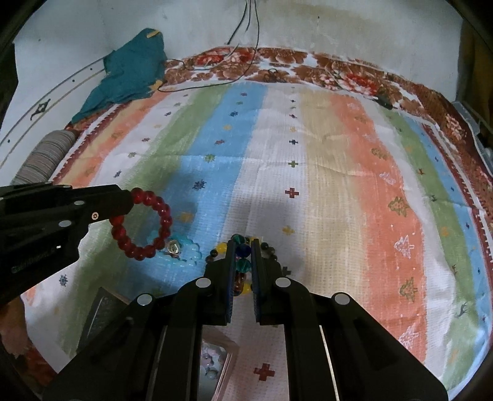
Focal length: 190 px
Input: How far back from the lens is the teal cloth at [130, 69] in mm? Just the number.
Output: 583
